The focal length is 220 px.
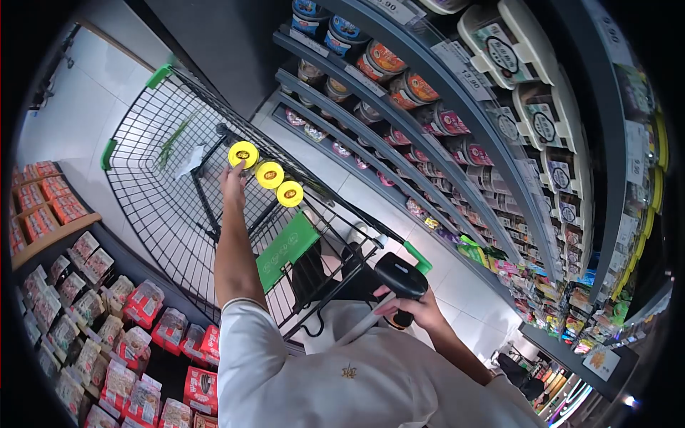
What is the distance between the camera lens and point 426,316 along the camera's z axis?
35.2cm

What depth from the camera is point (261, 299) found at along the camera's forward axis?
323 millimetres

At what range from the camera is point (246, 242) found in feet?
1.361

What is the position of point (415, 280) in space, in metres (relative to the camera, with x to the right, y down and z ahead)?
(0.121, 0.100, 0.355)

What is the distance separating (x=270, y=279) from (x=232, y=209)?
0.790ft

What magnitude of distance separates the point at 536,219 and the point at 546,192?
0.129 m

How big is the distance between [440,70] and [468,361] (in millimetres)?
508

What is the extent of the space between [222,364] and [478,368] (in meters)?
0.461

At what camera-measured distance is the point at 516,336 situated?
316.7 centimetres

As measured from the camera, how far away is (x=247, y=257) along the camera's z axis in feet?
1.259

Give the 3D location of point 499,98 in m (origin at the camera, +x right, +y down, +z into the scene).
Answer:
(0.231, -0.185, 0.227)

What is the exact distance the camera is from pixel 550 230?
357mm

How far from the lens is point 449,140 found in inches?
18.59

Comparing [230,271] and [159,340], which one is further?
[159,340]

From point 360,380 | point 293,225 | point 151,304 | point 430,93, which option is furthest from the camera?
point 151,304

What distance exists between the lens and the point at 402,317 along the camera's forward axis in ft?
1.378

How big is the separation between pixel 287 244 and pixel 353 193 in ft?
2.533

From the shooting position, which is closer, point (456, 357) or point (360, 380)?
point (360, 380)

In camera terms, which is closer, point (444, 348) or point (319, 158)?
point (444, 348)

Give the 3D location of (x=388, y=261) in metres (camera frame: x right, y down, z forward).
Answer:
(0.077, 0.070, 0.382)

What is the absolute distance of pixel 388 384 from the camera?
206 millimetres

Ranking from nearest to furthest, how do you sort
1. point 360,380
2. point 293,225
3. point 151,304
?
point 360,380 → point 293,225 → point 151,304

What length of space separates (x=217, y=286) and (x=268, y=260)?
32.9cm
